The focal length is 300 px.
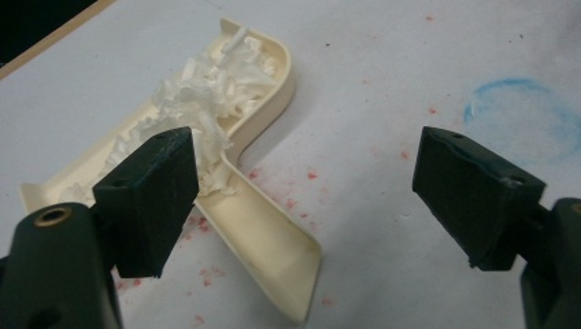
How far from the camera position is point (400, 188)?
131 mm

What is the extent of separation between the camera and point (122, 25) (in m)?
0.292

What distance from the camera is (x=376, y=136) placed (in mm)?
147

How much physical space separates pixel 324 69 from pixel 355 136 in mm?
55

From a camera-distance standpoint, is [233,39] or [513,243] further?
[233,39]

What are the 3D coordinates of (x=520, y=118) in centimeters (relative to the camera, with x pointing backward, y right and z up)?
(-13.1, 10.3, 2.0)

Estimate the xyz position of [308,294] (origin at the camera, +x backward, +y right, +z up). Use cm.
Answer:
(-11.9, 0.8, -5.2)

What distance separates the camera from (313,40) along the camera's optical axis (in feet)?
0.650

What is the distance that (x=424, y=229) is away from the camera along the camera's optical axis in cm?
12.0

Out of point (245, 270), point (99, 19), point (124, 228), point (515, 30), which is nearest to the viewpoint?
point (124, 228)

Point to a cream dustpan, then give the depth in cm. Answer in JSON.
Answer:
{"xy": [254, 226], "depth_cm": 14.1}

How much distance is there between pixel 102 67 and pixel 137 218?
0.831 ft

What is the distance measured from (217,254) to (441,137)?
0.354 feet

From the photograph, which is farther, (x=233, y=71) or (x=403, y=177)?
(x=233, y=71)

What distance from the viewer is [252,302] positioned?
0.408 feet

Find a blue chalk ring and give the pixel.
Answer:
[524,117]

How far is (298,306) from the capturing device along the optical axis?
0.118 metres

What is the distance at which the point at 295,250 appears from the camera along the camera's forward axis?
0.426 ft

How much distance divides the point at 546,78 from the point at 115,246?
0.184 meters
